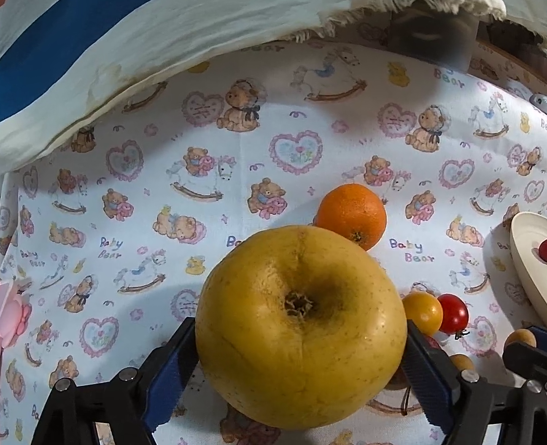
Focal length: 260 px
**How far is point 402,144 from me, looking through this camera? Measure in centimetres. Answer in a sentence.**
Its depth is about 16 cm.

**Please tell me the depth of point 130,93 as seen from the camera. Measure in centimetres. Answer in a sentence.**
Its depth is about 11 cm.

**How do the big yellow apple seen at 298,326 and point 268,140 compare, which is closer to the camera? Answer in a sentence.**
The big yellow apple seen at 298,326 is nearer the lens.

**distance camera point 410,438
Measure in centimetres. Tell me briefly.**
8 cm or so.

